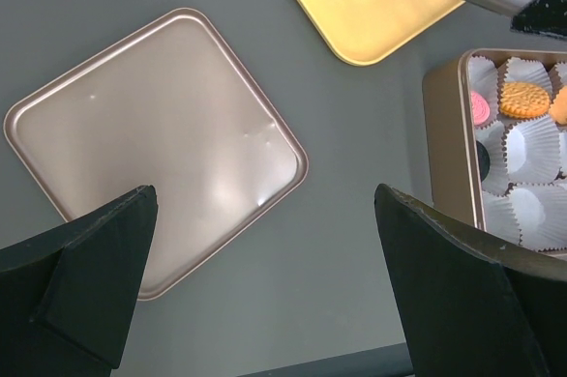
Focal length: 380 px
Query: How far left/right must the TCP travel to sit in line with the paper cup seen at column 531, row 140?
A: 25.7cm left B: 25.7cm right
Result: B
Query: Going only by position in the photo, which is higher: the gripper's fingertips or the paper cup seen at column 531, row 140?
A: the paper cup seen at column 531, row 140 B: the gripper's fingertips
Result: A
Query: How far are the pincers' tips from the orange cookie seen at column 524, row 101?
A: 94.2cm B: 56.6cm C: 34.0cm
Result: C
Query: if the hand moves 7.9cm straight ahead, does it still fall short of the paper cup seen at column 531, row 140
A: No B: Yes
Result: B
